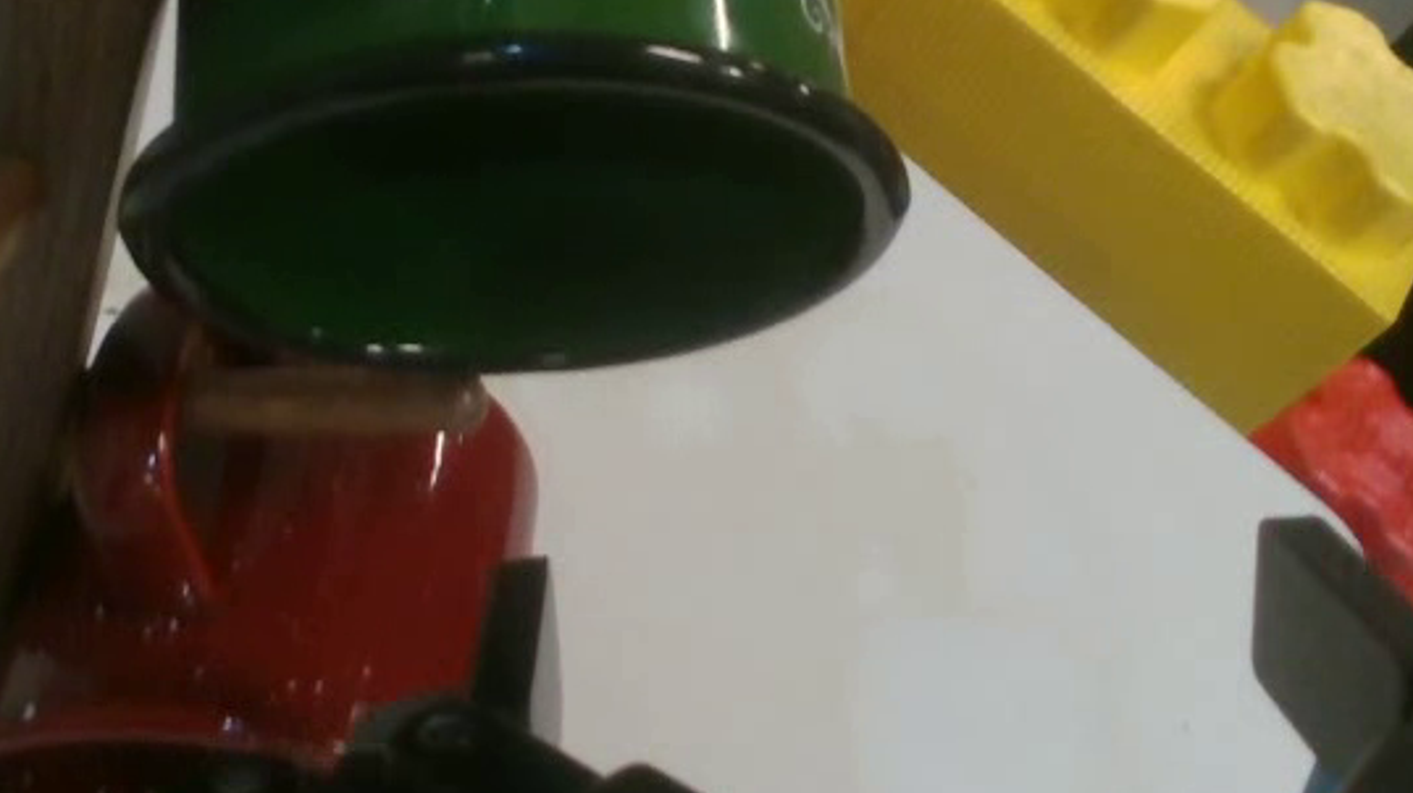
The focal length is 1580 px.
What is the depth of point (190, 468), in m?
0.237
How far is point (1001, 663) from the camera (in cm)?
45.4
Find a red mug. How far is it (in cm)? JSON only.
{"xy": [229, 618], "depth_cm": 23.8}
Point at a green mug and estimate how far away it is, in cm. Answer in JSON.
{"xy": [516, 119], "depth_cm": 21.6}
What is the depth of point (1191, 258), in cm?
83.4
